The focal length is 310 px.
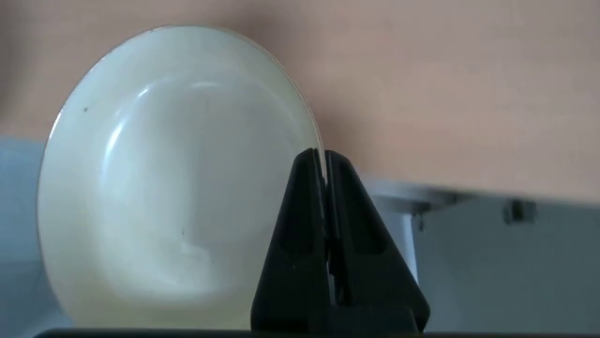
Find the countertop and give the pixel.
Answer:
(450, 84)

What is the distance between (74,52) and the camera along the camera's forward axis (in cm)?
28.9

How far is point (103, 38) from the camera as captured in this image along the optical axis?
28.2 centimetres

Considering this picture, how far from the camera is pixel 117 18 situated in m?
0.28

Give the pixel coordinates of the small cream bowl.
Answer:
(178, 178)

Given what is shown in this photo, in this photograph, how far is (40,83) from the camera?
0.958ft

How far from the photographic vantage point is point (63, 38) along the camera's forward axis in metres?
0.29

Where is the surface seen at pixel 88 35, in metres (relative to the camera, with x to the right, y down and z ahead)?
(-0.200, -0.126, 0.288)

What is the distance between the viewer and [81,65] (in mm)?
286

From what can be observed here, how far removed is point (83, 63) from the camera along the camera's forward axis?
0.935 feet

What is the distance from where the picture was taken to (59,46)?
0.29 m
